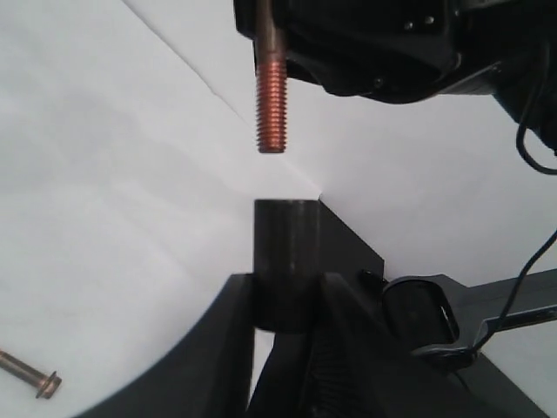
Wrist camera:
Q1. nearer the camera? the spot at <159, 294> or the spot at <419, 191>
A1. spot at <159, 294>

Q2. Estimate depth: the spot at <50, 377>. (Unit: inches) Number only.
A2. 12

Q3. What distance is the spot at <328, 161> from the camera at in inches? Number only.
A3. 29

